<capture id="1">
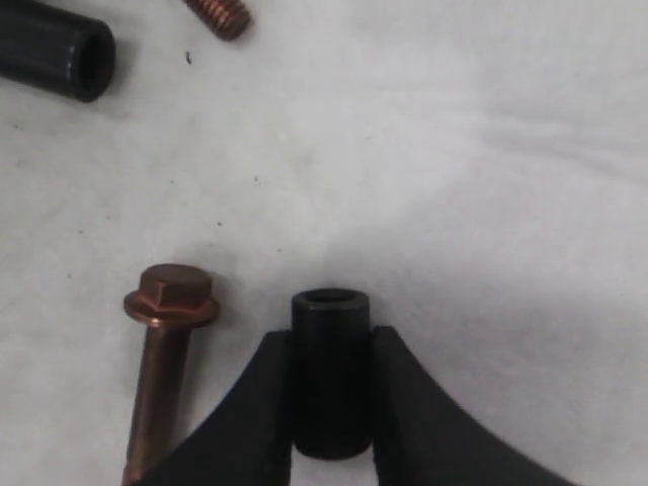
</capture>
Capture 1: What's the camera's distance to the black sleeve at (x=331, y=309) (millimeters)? about 98 millimeters
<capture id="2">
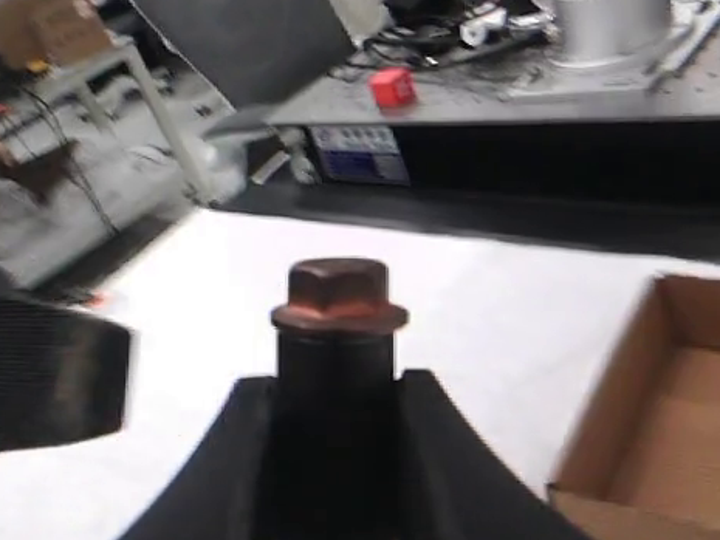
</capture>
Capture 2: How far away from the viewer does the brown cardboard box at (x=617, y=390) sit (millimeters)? about 386 millimeters
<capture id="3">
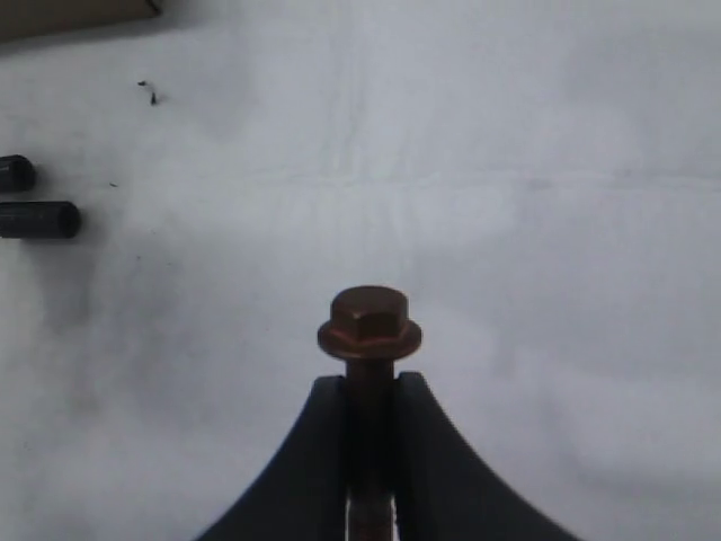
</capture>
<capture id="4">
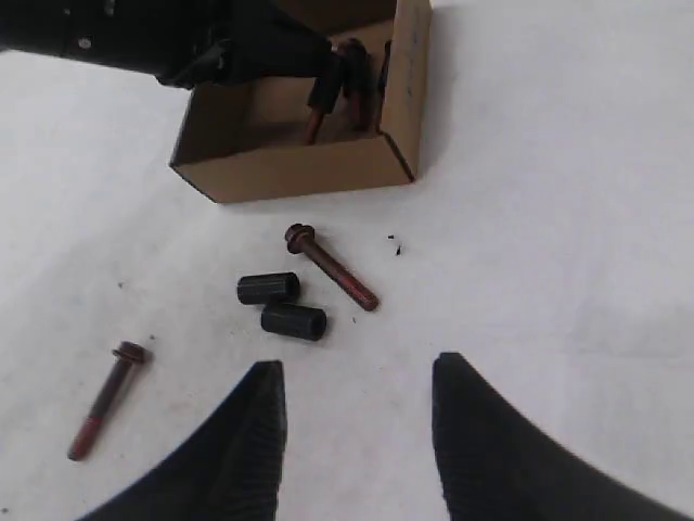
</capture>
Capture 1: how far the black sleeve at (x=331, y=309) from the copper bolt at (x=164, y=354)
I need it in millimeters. about 37 millimeters
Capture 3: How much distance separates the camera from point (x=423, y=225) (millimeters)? about 232 millimeters
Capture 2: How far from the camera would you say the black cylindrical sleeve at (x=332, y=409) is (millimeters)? about 104 millimeters
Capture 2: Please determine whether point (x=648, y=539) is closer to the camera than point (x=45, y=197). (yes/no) yes
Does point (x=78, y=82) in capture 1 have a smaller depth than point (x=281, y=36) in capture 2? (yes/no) yes
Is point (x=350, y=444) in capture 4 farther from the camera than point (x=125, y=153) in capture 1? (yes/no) yes
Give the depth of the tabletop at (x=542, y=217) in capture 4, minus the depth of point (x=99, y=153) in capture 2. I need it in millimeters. -2553 millimeters
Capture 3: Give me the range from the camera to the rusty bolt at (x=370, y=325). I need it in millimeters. about 97 millimeters
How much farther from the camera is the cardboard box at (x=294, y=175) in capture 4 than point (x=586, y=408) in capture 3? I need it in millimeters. 85 millimeters
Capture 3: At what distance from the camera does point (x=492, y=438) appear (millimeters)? about 218 millimeters
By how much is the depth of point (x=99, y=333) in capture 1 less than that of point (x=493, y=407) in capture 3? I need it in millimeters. 106 millimeters
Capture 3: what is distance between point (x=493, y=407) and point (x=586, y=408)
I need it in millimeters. about 35 millimeters
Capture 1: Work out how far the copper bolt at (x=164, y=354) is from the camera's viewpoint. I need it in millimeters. about 104 millimeters
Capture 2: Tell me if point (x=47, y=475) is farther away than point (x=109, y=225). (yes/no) no
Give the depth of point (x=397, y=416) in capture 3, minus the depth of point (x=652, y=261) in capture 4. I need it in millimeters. -133 millimeters
